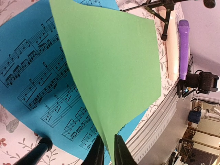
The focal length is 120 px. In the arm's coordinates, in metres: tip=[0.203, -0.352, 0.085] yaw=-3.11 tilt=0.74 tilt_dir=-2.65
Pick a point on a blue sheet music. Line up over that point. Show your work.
Blue sheet music: at (34, 79)
Going straight down, the gripper lands at: (73, 112)
Error right in the image ≈ -0.047 m
Error up in the image ≈ 0.051 m
Image right, in the arm's axes = (cos(yaw), sin(yaw)) = (cos(-3.11), sin(-3.11)) = (-1.000, -0.032)
Image up, in the arm's axes = (-sin(yaw), cos(yaw)) = (0.032, -1.000)
Move = error right · image right + error up · image up = -0.047 · (-1.000, -0.032) + 0.051 · (0.032, -1.000) = (0.049, -0.049) m
New position = tip + move = (0.203, -0.352) + (0.049, -0.049) = (0.252, -0.401) m
Distance to move = √(0.049² + (-0.049)²) = 0.069 m
Lined up before the move (within 0.02 m)? 0.069 ≥ 0.02, so no
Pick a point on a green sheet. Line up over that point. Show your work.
Green sheet: at (106, 62)
Going straight down, the gripper lands at: (73, 112)
Error right in the image ≈ 0.056 m
Error up in the image ≈ 0.068 m
Image right, in the arm's axes = (cos(yaw), sin(yaw)) = (cos(-3.11), sin(-3.11)) = (-1.000, -0.032)
Image up, in the arm's axes = (-sin(yaw), cos(yaw)) = (0.032, -1.000)
Move = error right · image right + error up · image up = 0.056 · (-1.000, -0.032) + 0.068 · (0.032, -1.000) = (-0.054, -0.070) m
New position = tip + move = (0.203, -0.352) + (-0.054, -0.070) = (0.149, -0.422) m
Distance to move = √((-0.054)² + (-0.070)²) = 0.088 m
Lined up before the move (within 0.02 m)? 0.088 ≥ 0.02, so no
